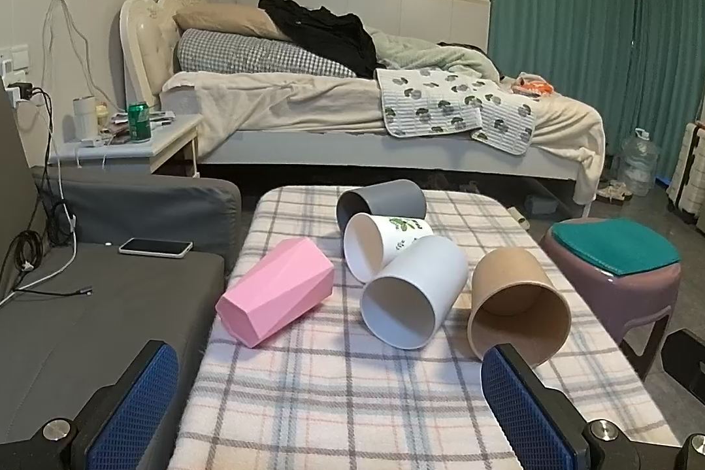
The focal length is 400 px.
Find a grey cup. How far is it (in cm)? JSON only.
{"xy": [383, 203], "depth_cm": 46.8}
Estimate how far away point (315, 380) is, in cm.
29.9
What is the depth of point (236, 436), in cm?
24.6
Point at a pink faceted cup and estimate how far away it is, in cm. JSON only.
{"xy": [276, 301], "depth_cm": 32.1}
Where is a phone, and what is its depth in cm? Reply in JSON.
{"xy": [156, 247], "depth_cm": 85.0}
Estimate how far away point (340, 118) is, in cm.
152.1
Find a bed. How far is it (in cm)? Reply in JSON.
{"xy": [372, 104], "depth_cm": 151.1}
